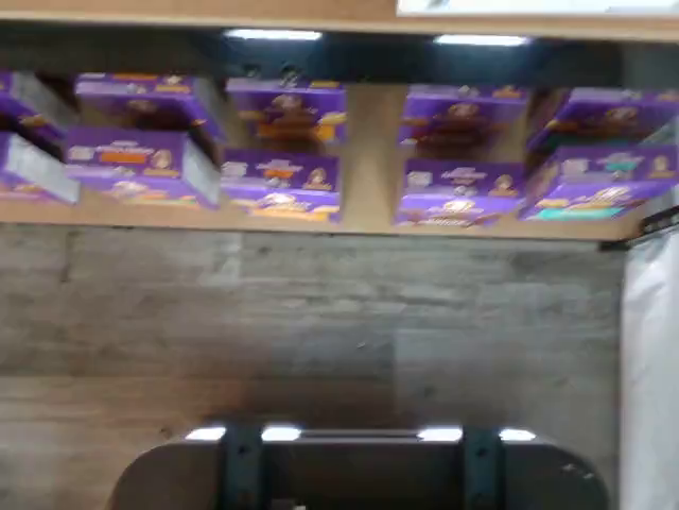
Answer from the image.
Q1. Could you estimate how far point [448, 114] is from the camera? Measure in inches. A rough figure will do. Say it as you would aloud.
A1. thirty-two inches

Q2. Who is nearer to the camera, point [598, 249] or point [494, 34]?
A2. point [494, 34]

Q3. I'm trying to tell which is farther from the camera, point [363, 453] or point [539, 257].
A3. point [539, 257]

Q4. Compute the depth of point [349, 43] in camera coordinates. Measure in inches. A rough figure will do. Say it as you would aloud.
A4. twelve inches

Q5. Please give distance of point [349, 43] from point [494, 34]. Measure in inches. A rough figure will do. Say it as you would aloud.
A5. three inches

